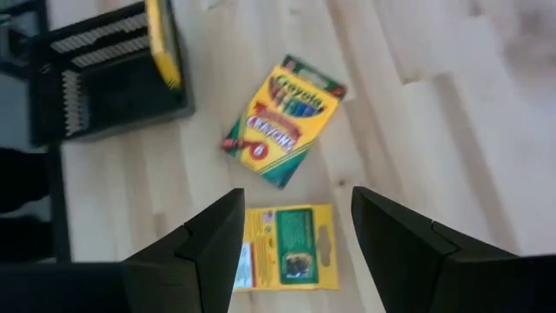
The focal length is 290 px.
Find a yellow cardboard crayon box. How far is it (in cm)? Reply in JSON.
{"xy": [288, 248], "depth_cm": 24.7}
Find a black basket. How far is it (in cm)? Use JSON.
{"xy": [99, 89], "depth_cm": 31.1}
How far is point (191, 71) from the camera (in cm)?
29.8
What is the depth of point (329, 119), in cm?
26.2
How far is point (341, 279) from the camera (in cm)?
24.6
